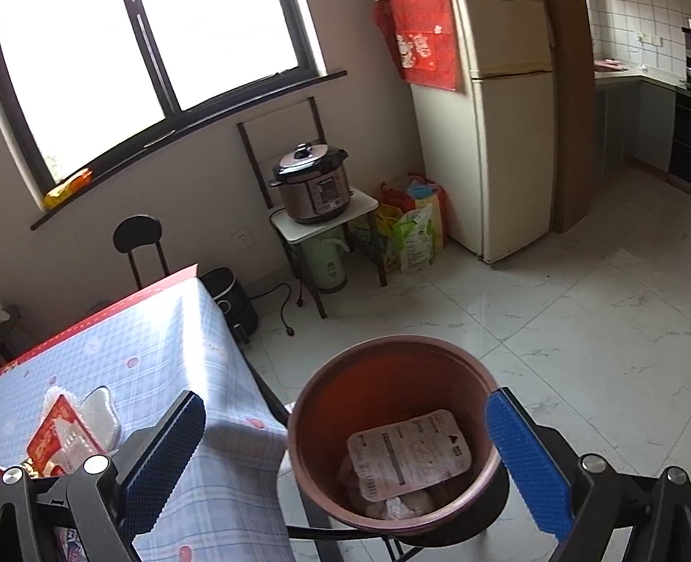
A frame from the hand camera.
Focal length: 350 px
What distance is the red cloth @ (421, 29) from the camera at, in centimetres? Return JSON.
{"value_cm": 109.7}
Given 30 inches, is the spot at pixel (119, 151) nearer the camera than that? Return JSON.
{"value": false}
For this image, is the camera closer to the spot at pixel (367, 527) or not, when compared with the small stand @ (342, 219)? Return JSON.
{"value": true}
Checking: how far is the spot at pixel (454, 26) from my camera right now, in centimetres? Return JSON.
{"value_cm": 95.0}
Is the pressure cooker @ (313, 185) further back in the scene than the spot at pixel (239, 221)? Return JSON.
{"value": false}
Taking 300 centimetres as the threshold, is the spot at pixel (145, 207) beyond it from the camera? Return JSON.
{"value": false}
